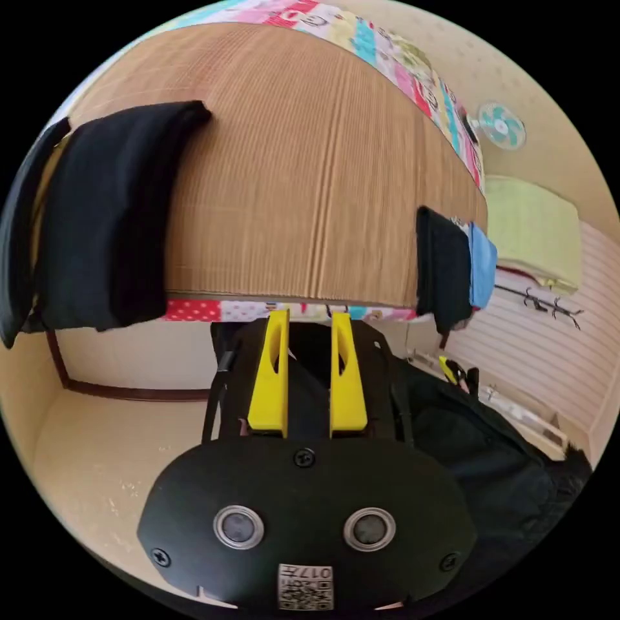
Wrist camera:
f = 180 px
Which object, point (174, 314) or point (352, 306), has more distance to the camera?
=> point (352, 306)
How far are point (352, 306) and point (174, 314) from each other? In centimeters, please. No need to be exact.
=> 32
